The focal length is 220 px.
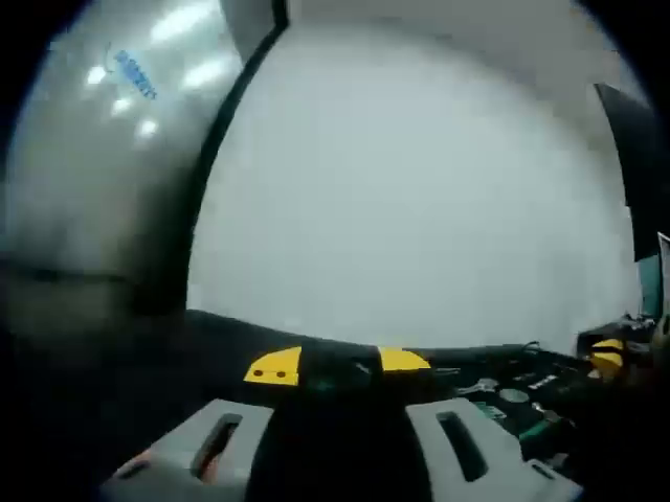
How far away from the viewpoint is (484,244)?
2.125 feet

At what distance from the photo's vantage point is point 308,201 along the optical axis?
63.4 centimetres

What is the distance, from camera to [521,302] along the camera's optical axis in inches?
24.84

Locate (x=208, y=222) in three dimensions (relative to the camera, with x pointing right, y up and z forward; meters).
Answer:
(-0.411, 0.091, 0.611)

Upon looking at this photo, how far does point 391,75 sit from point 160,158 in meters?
0.930

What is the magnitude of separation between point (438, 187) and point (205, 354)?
768mm

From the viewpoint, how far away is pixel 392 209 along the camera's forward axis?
64.4 centimetres

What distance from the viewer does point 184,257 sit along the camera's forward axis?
578mm

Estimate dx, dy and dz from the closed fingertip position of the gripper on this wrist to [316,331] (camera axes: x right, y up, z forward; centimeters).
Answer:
(-6.0, -17.5, 47.0)

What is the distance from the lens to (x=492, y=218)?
662mm

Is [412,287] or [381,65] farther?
[381,65]

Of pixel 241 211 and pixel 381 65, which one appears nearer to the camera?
pixel 241 211

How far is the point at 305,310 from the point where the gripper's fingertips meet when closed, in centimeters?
49.7

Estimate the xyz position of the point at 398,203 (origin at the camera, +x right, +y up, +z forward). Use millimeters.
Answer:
(181, 145, 648)

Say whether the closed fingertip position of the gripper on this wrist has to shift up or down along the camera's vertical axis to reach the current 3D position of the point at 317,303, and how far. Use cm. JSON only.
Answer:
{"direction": "down", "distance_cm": 9.7}

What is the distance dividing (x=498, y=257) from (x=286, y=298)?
731mm

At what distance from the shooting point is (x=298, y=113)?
0.673 meters

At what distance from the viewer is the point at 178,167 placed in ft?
1.639

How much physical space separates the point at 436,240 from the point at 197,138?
2.745 feet

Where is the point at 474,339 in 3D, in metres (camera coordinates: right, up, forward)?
(0.462, -0.301, 0.607)

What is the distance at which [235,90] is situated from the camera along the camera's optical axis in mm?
641

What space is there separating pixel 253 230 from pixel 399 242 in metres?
0.429

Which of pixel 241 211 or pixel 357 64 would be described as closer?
pixel 241 211

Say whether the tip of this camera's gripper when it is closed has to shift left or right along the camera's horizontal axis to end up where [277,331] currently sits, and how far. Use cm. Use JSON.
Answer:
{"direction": "left", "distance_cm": 16.8}

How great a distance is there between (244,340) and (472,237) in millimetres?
732
